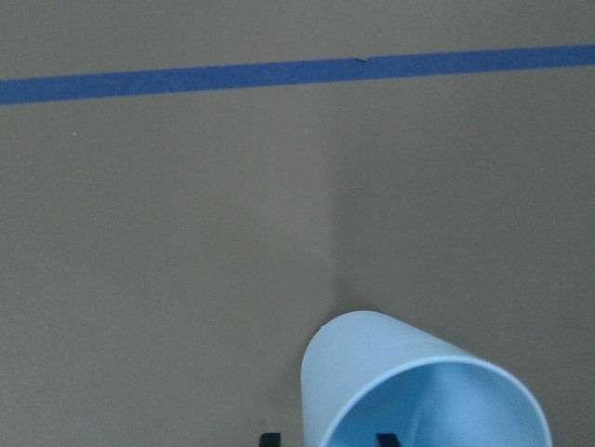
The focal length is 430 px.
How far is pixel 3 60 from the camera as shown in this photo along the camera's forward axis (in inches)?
6.96

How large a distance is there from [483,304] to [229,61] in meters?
0.170

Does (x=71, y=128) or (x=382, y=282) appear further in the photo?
(x=382, y=282)

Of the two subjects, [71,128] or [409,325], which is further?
[409,325]

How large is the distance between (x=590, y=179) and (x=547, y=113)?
42mm

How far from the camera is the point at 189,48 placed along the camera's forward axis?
0.613 feet

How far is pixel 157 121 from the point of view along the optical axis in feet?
0.617

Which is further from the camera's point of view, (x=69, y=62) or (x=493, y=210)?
(x=493, y=210)

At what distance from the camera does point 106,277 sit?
191mm

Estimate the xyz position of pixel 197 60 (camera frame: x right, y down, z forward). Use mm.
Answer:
(-44, -72, 188)

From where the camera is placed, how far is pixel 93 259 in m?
0.190

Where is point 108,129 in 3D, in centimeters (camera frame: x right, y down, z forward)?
(-8.1, -4.1, 18.5)

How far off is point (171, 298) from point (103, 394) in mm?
53

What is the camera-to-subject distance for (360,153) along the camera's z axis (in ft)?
0.664

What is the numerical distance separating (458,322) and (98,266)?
6.86 inches

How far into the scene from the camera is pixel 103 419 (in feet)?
0.646

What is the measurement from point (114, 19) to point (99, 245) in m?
0.096

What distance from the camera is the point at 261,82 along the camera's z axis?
0.193m

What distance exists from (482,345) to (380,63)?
149mm

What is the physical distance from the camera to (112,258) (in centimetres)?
19.1

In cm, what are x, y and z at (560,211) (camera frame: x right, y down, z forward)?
(13.4, -0.7, 22.1)
